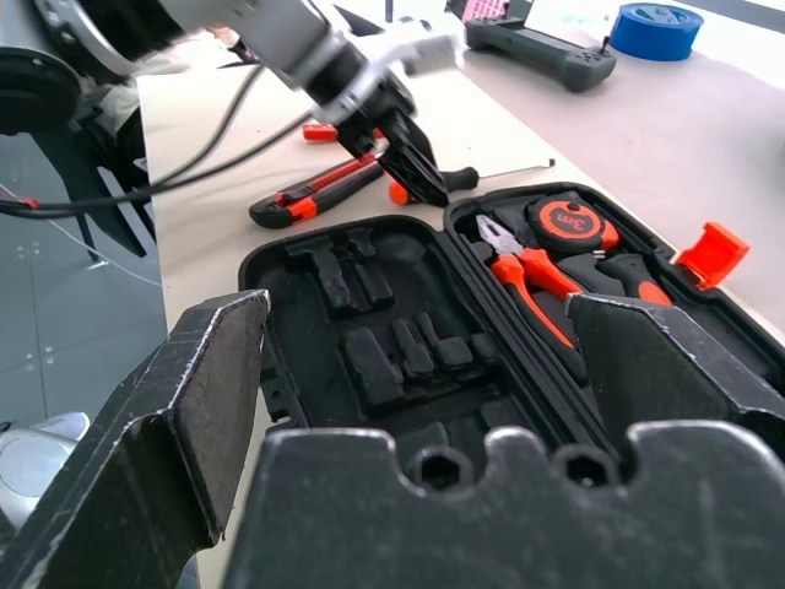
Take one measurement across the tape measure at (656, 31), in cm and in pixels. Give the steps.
Physical size ~ 10.3 cm
Edges: (615, 25), (694, 38)
Size in the image = sqrt((694 - 615)**2 + (38 - 25)**2) = 80 px
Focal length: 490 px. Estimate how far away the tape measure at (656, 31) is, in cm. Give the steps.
Distance from the camera = focal length * physical size / size in the image = 490 * 10.3 / 80 = 63.1 cm
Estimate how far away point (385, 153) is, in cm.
36.9
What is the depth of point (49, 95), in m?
0.277
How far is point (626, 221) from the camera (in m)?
0.356
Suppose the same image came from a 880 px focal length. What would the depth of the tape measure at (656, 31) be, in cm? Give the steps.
Distance from the camera = focal length * physical size / size in the image = 880 * 10.3 / 80 = 113.3 cm
